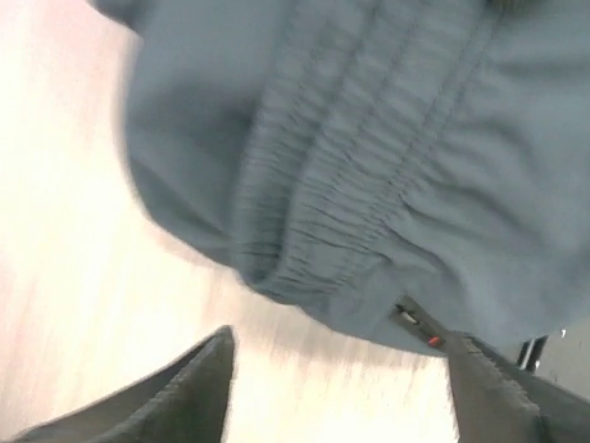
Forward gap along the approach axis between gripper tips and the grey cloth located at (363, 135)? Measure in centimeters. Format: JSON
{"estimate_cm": 6.7}
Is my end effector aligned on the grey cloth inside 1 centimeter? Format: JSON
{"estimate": false}
